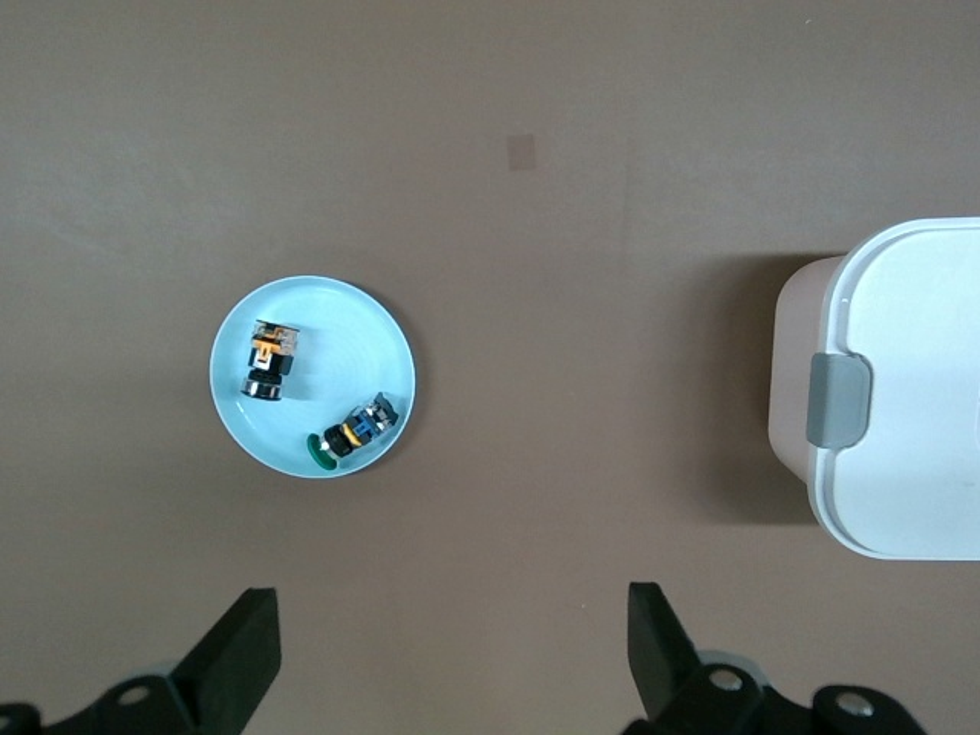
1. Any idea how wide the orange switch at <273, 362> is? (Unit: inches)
~1.3 in
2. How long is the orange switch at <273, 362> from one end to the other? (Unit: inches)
~2.6 in
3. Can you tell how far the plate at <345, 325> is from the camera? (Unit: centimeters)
~54.1 cm
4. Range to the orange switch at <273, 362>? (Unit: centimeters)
~51.2 cm
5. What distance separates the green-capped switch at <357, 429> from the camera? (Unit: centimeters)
~52.2 cm
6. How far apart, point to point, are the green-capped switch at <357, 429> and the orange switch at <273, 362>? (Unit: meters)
~0.093 m
